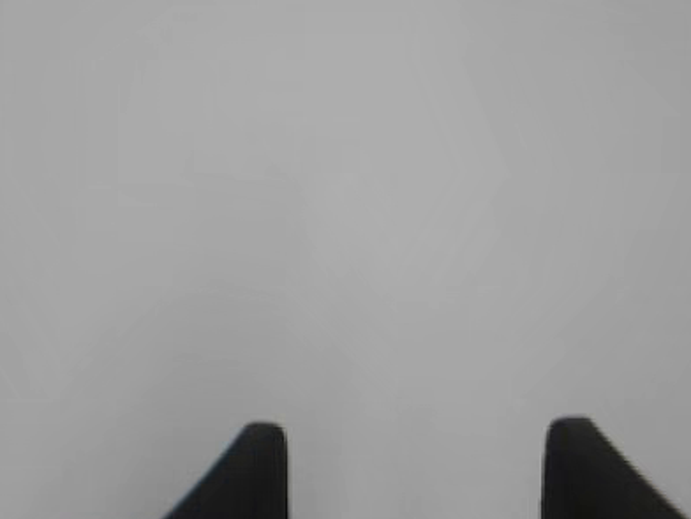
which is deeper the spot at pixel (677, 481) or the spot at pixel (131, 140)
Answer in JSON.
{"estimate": "spot at pixel (131, 140)"}
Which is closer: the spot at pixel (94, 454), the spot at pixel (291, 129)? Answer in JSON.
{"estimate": "spot at pixel (94, 454)"}
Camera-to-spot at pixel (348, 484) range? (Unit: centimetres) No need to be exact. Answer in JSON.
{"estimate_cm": 37}
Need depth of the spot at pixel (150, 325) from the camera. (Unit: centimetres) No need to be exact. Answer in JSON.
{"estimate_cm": 42}
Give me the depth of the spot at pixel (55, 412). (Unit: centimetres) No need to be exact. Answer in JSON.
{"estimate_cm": 39}
